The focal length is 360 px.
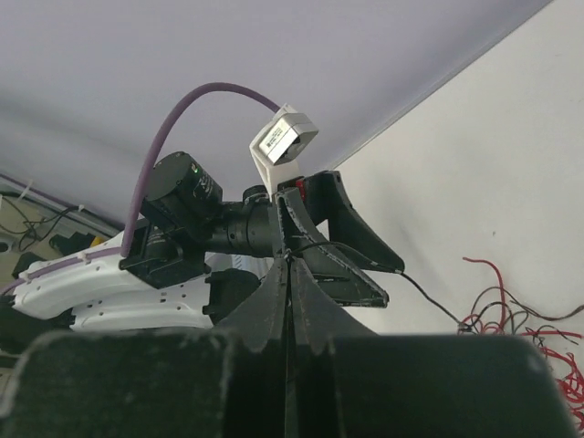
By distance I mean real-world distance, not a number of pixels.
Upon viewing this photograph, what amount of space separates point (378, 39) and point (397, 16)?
4.4 cm

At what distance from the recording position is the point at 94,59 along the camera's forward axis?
541 mm

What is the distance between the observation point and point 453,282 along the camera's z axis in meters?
0.450

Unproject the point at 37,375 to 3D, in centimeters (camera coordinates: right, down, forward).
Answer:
(-2.3, 1.3, 3.1)

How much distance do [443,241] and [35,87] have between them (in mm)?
658

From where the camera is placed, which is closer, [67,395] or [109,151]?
[67,395]

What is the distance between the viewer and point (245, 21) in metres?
0.550

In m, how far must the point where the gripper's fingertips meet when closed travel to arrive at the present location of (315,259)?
0.138

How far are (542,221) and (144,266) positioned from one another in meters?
0.451

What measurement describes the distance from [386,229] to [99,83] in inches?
20.24

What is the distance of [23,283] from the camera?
0.425 metres

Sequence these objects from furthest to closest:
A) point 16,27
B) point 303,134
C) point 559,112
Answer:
point 16,27 → point 559,112 → point 303,134

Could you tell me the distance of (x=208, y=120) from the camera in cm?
65.7

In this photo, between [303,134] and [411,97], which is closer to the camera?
[303,134]

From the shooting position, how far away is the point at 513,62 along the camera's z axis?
54.7 centimetres

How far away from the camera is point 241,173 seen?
75.9cm

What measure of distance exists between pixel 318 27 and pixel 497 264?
1.477ft

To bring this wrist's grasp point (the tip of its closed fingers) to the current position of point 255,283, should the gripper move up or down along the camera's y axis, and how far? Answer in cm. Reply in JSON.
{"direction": "down", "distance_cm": 6.9}

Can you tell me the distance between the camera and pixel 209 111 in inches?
25.35

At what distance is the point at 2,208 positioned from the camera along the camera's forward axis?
0.633 metres

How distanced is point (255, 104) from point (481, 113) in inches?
14.84

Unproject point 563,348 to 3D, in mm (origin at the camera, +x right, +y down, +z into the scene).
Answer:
(270, 124, 352)

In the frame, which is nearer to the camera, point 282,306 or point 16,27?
point 282,306

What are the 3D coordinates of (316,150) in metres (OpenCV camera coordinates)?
(0.049, -0.156, 0.753)

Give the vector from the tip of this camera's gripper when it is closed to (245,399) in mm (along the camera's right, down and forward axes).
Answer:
(-4, 4, -107)

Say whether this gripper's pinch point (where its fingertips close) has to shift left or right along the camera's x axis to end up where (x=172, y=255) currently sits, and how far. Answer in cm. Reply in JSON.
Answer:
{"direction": "left", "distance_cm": 11.5}

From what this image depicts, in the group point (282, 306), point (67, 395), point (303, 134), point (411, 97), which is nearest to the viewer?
point (67, 395)
